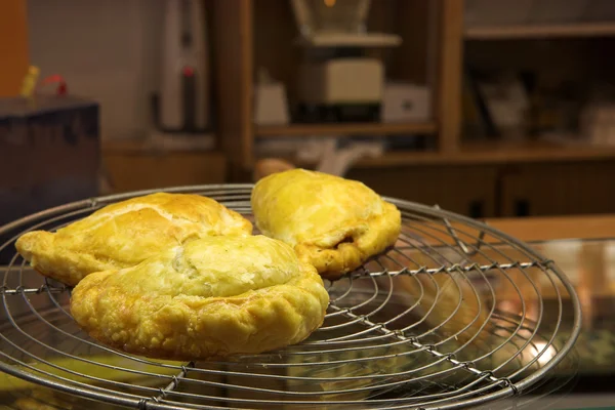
Question: how far away is the surface at 242,320 from the camera in this shot
[m] Roughly is fine. Number only.
Answer: 0.67

Question: Please tell me the depth of the pastry browned edge located at 128,234 as seen from the camera. [m] Roughly is fine. Number only.
Answer: 0.73

Question: How far into the scene is the golden baked pastry located at 204,300, counting from the camera in m? Roughly is fine. Number only.
Answer: 0.68

Question: need distance the pastry browned edge located at 128,234 to the golden baked pastry located at 204,300
[m] Roughly is fine. Number only.
Answer: 0.08

Question: Let me know whether the surface at 369,217 is farther from the camera than 2 metres. (yes/no)
Answer: no

Question: Is the camera more than 1.6 metres away from the surface at 505,343? (yes/no)
Answer: no

Question: The surface at 295,301 is how far from the camera in m? Roughly is fine. Number only.
Answer: 0.68

